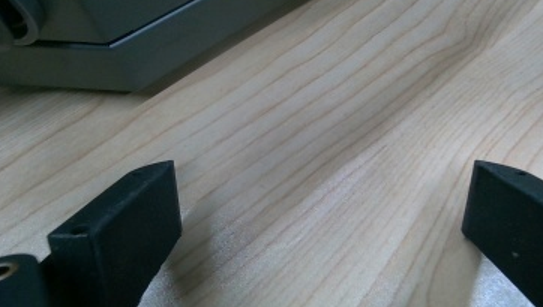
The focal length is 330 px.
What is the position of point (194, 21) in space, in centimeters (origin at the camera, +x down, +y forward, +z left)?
(-3.3, 8.3, 1.9)

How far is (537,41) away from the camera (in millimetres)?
98

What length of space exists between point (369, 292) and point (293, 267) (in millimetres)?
16

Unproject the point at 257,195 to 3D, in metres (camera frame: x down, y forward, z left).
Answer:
(0.010, 0.076, 0.003)

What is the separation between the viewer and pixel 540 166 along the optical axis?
76 mm

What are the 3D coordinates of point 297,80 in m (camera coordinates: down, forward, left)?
(-0.021, 0.093, -0.008)

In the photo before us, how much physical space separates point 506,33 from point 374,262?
0.088 meters

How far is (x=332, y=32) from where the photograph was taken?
0.103 meters

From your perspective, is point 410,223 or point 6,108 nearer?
point 410,223

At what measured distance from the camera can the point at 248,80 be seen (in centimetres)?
9.4

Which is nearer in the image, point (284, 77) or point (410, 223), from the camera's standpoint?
point (410, 223)

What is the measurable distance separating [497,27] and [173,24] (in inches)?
3.91

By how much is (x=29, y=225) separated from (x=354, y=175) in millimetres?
75

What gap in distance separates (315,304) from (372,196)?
0.027 meters

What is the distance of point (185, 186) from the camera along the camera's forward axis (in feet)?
0.255

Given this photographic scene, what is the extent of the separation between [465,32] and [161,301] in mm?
114

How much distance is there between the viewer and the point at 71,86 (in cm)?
8.6

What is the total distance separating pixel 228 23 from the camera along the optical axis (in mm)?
92

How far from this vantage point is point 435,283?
64 mm

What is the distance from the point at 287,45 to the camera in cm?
10.1
